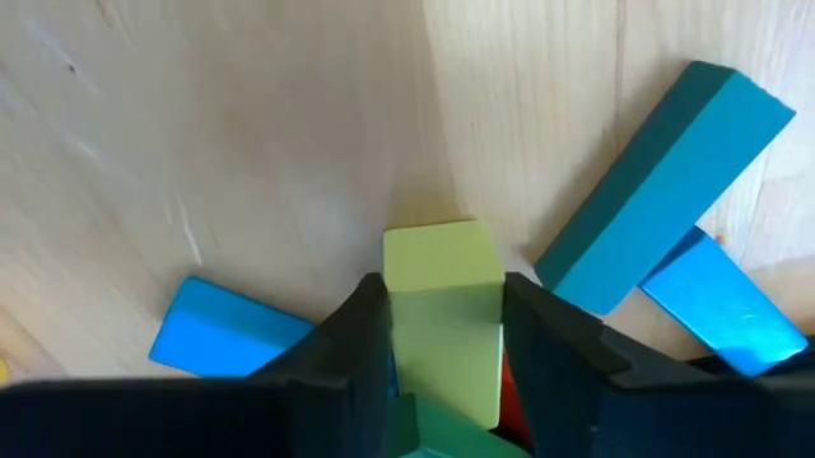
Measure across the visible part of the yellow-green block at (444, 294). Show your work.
True size: about 5.5 cm
Edge pixels: (441, 224), (451, 407)
Apparent size = sqrt((451 - 441)^2 + (407 - 224)^2) = 183 px
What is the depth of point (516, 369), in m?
0.094
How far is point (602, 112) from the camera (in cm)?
11.2
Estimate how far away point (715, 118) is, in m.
0.101
